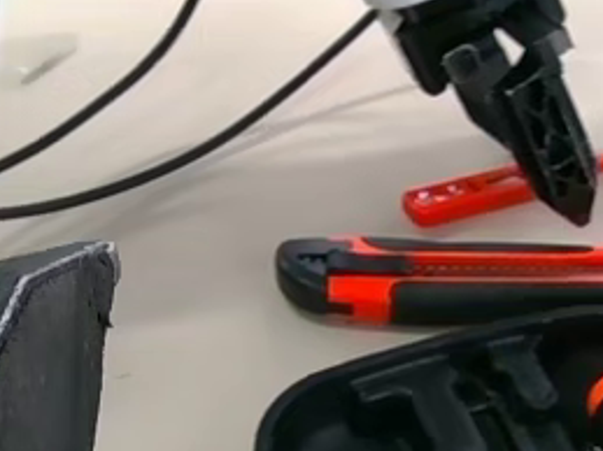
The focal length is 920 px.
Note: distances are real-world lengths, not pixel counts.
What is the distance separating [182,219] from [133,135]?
0.07m

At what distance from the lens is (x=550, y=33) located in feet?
1.08

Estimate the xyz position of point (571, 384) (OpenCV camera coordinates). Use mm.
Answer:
(86, 50, 293)

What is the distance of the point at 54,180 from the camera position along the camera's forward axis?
0.43 meters

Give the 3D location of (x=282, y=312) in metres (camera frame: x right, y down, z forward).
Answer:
(-0.006, 0.032, 0.352)

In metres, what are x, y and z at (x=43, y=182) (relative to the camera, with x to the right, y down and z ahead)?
(-0.116, -0.020, 0.425)

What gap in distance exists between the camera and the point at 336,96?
468 millimetres

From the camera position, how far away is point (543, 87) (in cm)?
32.5

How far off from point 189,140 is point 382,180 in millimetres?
96

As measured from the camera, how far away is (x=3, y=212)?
0.40m

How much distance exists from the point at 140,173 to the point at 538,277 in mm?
179

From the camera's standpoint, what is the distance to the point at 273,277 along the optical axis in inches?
14.43

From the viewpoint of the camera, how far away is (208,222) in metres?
0.40

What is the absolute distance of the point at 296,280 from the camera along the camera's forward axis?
346 mm

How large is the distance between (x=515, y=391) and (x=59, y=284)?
0.22 m

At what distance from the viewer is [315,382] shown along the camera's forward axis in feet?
0.93

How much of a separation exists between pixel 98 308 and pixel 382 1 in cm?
25.6

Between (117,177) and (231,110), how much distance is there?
0.07 m
